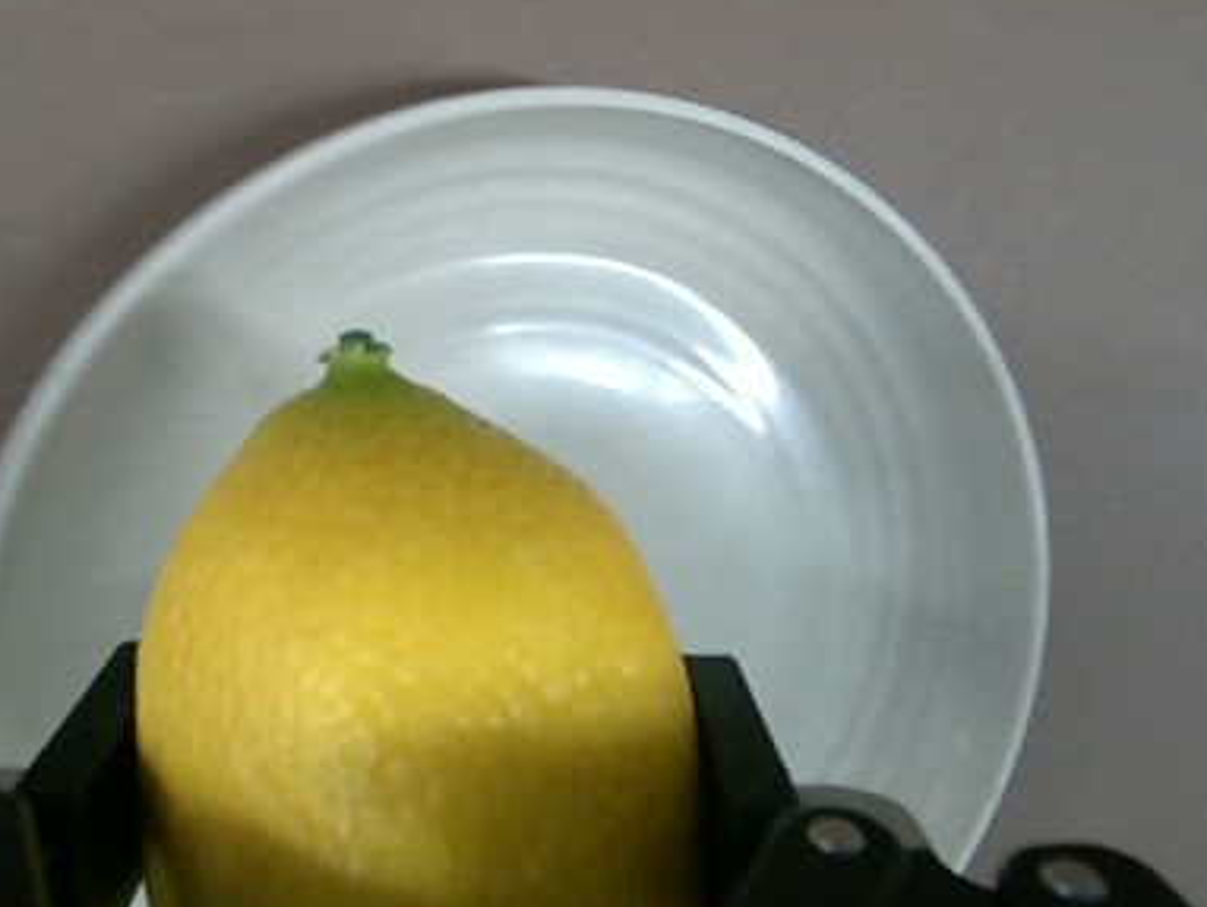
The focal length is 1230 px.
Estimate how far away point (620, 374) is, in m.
0.23
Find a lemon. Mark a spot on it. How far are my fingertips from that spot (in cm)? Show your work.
Where the fingertips would meet: pixel (429, 739), depth ≈ 16.4 cm
Lemon: pixel (415, 703), depth ≈ 11.1 cm
Ahead = object depth − fingertip depth = 11.1 − 16.4 = -5.3 cm
Right of the fingertips ≈ 0.2 cm
Down from the fingertips ≈ -2.3 cm
Distance = √(ahead² + right² + down²) = √((-5.3)² + 0.2² + (-2.3)²) = 5.8 cm
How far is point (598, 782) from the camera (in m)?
0.11
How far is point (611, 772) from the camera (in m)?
0.12
